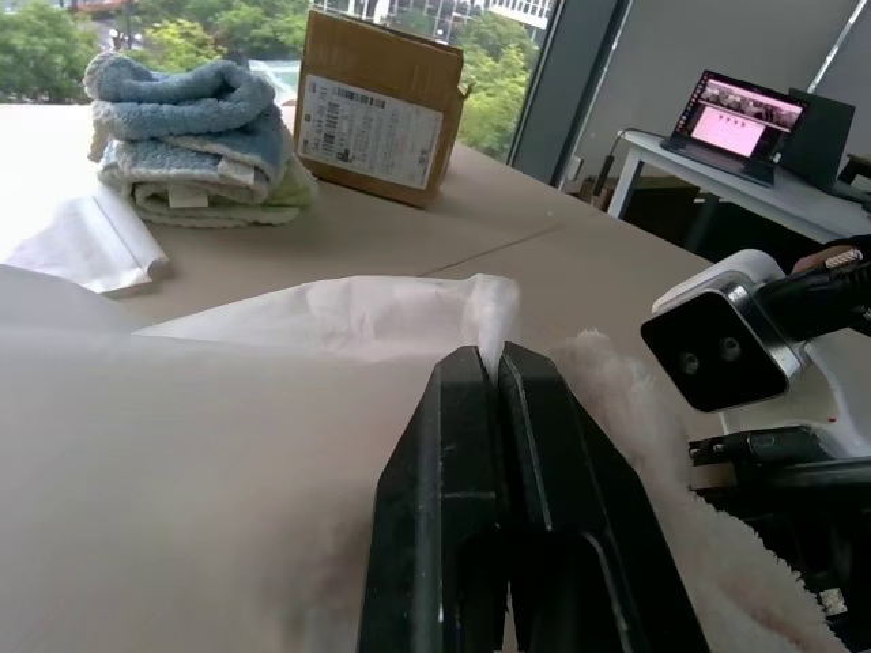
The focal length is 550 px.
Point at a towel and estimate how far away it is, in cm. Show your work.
Pixel: (195, 143)
Edges: (191, 224), (204, 66)
Size in pixels = sqrt((204 - 191)^2 + (224 - 66)^2) = 159 px
Real size ≈ 10.5 cm
Depth = focal length * real size / size in pixels = 550 * 10.5 / 159 = 36.3 cm
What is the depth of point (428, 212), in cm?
51.0
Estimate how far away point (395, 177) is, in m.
0.48
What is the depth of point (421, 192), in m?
0.49
